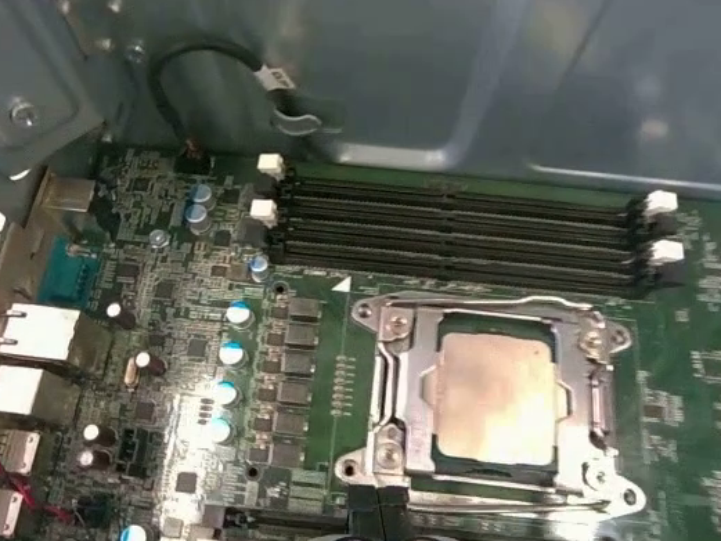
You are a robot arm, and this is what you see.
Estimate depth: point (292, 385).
Point (292, 385) sits about 18.6 cm away.
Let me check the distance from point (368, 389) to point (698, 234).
About 14.6 cm, straight-line.
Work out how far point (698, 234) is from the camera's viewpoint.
That's 22.2 cm.
